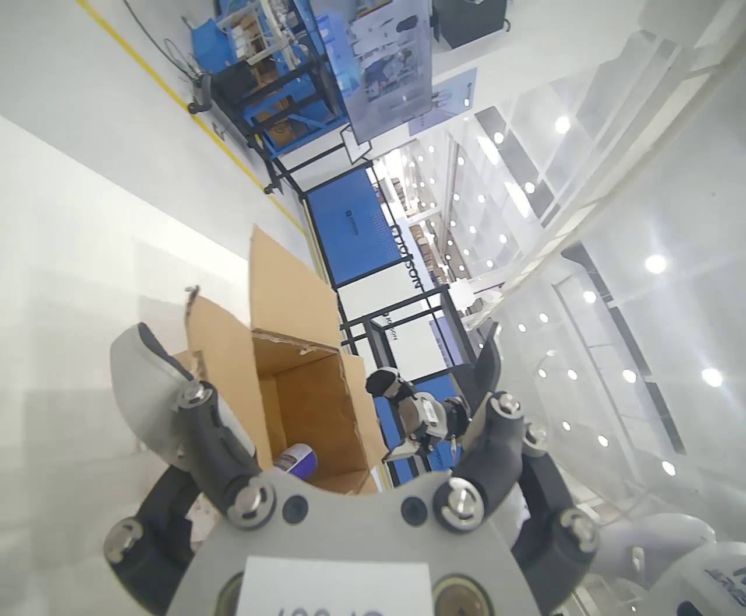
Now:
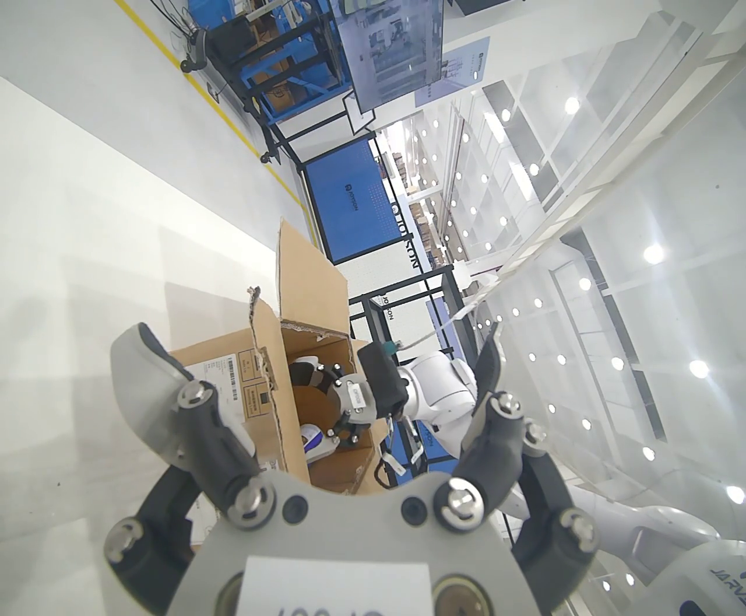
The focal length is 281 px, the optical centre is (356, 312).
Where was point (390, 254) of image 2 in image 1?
[391, 275]
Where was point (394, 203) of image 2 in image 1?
[393, 226]
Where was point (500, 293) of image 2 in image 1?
[504, 309]
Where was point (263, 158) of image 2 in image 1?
[267, 190]
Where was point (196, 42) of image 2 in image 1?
[202, 86]
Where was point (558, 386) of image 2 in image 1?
[571, 402]
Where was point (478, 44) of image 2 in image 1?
[466, 74]
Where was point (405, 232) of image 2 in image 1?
[406, 253]
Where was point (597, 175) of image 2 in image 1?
[592, 190]
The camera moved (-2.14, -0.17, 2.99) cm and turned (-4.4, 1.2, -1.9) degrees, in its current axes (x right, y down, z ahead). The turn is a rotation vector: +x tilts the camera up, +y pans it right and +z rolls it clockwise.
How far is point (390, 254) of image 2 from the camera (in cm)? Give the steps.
Match in image 1: (391, 275)
Lens distortion: small
Without the rotation = (391, 275) rotated by (4.4, -1.2, 1.9) degrees = (387, 254)
Disparity in x = 387 - 390 = -3 px, too small to triangulate
Depth ~ 335.5 cm
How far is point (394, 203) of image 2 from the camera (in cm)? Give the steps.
Match in image 1: (393, 226)
Lens distortion: small
Without the rotation = (393, 226) rotated by (4.4, -1.2, 1.9) degrees = (391, 203)
Disparity in x = 391 - 394 = -3 px, too small to triangulate
Depth ~ 342.9 cm
